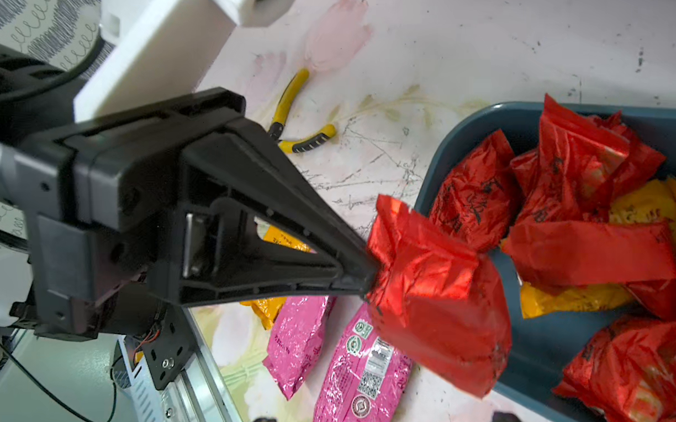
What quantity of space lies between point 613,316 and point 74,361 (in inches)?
27.95

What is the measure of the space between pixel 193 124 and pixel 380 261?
85 mm

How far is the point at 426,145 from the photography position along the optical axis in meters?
0.35

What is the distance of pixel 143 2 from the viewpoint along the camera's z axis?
0.13m

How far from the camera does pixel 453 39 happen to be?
0.37 m

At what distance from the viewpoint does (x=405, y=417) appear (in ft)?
0.93

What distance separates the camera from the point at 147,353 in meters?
0.49

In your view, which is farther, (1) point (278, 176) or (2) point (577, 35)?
(2) point (577, 35)

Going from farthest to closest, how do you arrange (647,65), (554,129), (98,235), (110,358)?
(110,358) → (647,65) → (554,129) → (98,235)

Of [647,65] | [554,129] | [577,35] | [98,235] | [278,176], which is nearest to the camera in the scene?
[98,235]

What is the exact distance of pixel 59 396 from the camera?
0.60m

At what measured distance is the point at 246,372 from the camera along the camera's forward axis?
399 millimetres

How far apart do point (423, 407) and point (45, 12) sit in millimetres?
672

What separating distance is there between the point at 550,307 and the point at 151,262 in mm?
214

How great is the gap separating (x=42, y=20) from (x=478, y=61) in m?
0.59

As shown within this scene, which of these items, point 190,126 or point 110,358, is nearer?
point 190,126

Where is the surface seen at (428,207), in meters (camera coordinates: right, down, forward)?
(0.067, -0.002, 0.262)

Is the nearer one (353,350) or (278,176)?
(278,176)

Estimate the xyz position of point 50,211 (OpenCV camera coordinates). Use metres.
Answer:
(-0.081, 0.000, 0.116)

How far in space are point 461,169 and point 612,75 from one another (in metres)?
0.14

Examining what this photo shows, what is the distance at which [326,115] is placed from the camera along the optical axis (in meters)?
0.45

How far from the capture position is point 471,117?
0.836 ft

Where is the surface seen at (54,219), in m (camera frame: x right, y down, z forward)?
(-0.081, 0.003, 0.118)
